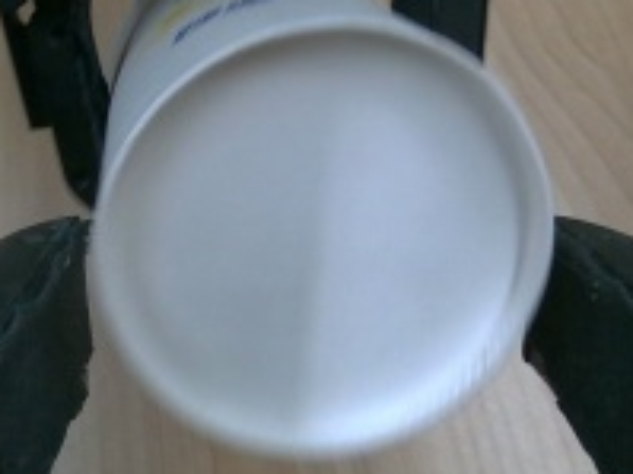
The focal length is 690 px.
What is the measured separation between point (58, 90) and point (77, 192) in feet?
0.065

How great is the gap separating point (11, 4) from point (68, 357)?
0.194 feet

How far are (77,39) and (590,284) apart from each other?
0.086 m

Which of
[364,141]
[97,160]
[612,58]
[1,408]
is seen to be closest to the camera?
[1,408]

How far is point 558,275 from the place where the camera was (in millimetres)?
91

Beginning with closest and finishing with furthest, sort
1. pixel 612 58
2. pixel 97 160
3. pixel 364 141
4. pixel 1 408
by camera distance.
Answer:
pixel 1 408, pixel 364 141, pixel 97 160, pixel 612 58

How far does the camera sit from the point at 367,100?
3.15 inches

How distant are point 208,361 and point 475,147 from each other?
4.9 centimetres

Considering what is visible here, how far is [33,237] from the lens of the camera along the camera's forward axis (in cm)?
8.7

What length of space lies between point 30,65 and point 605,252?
0.092 metres

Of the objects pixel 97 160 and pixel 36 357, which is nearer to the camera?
pixel 36 357

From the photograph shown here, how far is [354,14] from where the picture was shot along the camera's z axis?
0.078 meters

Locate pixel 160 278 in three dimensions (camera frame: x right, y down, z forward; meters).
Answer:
(-0.022, 0.006, 0.097)

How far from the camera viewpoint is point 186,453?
6.79 inches

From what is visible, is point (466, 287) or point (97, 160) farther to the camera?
point (97, 160)

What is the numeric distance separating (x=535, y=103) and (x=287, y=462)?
0.134 metres

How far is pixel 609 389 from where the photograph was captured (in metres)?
0.084

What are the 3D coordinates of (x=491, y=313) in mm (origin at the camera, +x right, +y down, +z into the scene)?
(22, 10, 90)

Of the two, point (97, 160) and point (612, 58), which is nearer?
point (97, 160)

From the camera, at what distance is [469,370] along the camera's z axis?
0.346ft

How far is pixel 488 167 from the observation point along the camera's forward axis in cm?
9.0

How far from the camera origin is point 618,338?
8.1 centimetres

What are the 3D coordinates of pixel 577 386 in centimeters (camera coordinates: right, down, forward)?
(3.2, 1.9, 9.0)
